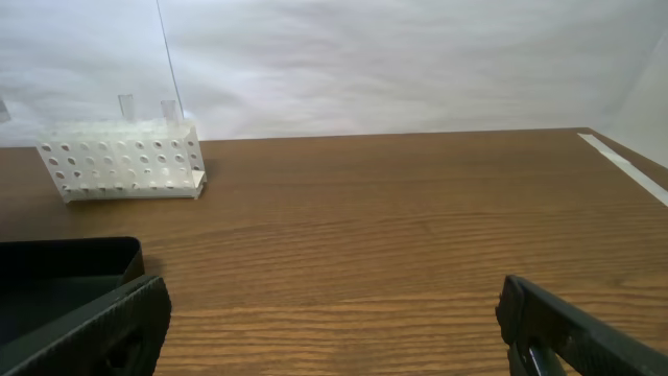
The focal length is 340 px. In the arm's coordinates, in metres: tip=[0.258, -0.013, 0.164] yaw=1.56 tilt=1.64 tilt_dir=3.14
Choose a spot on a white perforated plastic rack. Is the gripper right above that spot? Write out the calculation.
White perforated plastic rack: pixel (112, 160)
Where the gripper would land: below the picture
Error right in the picture: about -0.299 m
Error up in the picture: about 0.292 m
Picture right, in the arm's axes = (cos(yaw), sin(yaw)) = (cos(1.56), sin(1.56)) = (0.011, 1.000)
Picture up, in the arm's axes = (-sin(yaw), cos(yaw)) = (-1.000, 0.011)
Move = error right * picture right + error up * picture up = -0.299 * (0.011, 1.000) + 0.292 * (-1.000, 0.011) = (-0.295, -0.296) m
Target = tip + move = (0.258, -0.013) + (-0.295, -0.296) = (-0.037, -0.309) m
Length of the move = sqrt((-0.295)^2 + (-0.296)^2) = 0.418 m
Lined up (within 0.02 m)? 0.418 >= 0.02, so no
